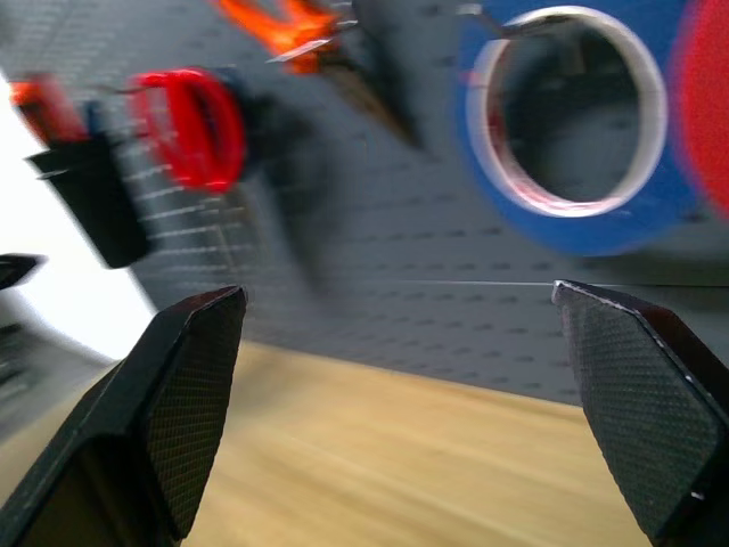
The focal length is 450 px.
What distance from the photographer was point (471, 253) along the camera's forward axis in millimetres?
283

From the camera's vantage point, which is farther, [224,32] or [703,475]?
[224,32]

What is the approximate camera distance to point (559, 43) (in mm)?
184

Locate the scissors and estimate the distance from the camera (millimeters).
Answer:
[303,32], 222 millimeters

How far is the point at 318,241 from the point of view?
36.8cm

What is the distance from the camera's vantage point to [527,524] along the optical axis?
0.800ft

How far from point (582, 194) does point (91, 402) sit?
21.1cm

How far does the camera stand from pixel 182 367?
6.8 centimetres

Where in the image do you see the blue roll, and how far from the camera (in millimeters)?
(570, 127), 198 millimeters

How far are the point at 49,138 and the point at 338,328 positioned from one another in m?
0.288

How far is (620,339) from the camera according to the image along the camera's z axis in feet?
0.253

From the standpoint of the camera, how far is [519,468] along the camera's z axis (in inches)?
10.85

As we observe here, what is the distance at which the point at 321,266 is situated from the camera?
1.260ft

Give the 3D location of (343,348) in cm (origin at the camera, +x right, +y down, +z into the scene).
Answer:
(-1.8, 7.3, 43.4)

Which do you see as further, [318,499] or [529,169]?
[318,499]

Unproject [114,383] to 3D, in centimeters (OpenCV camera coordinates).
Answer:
(-3.5, 1.6, 6.3)

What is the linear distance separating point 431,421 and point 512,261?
0.465 feet

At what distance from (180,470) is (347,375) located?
1.201 ft
